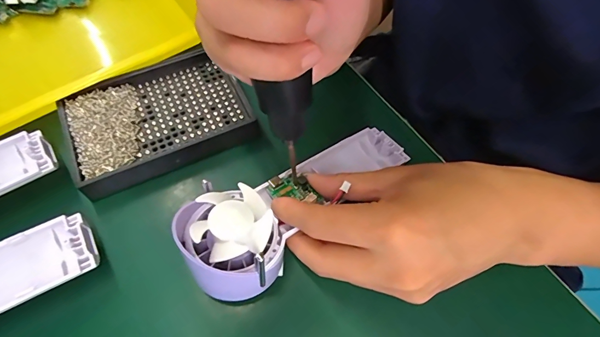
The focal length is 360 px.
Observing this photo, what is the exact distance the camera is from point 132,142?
0.272 meters

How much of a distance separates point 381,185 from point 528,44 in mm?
139

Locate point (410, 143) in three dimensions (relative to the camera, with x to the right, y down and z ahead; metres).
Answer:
(0.096, -0.022, 0.311)

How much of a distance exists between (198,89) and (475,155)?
0.258 metres

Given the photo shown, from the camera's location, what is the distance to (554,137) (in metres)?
0.264

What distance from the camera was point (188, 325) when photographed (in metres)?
0.417

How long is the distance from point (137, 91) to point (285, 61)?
0.624 ft

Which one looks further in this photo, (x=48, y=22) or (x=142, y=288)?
(x=142, y=288)

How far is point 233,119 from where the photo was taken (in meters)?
0.287

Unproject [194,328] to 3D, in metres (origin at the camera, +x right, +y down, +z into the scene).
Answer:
(-0.124, 0.188, 0.417)

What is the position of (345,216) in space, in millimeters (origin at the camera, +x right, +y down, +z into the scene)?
(24, 25, 186)

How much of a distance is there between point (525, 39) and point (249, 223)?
215 mm

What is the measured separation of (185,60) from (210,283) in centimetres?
19.2

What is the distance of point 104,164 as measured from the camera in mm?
259

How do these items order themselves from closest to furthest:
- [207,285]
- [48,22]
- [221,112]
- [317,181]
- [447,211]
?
[447,211]
[207,285]
[317,181]
[221,112]
[48,22]

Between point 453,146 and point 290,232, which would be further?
point 453,146

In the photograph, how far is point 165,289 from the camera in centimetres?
42.2

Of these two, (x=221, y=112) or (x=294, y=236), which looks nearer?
(x=294, y=236)

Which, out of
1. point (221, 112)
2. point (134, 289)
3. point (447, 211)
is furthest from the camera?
point (134, 289)

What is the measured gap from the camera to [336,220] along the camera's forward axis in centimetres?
18.6

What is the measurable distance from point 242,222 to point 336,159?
104 mm

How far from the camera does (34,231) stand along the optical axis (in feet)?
0.743

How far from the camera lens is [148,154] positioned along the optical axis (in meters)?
0.270
